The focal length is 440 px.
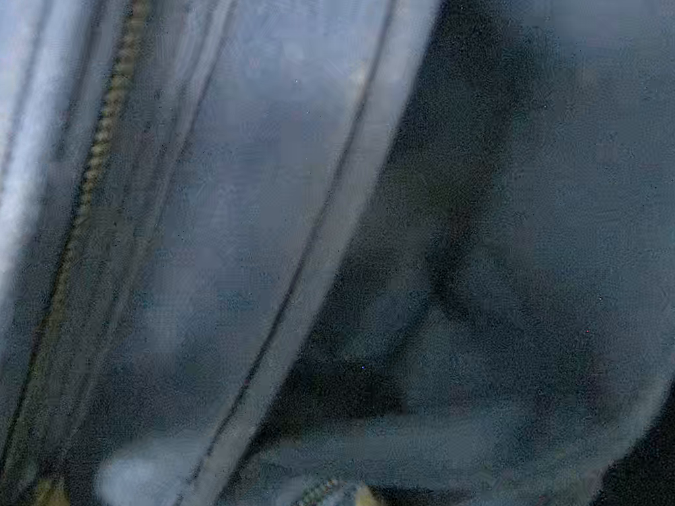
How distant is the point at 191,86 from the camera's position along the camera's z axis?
0.070 meters

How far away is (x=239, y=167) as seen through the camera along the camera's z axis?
0.077 m

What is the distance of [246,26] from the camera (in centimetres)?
6.8

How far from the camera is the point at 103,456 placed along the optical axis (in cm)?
8.6

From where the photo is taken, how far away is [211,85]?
0.233 ft

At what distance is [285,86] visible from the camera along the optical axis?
0.239 feet

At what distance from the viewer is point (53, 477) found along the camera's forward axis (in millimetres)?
79
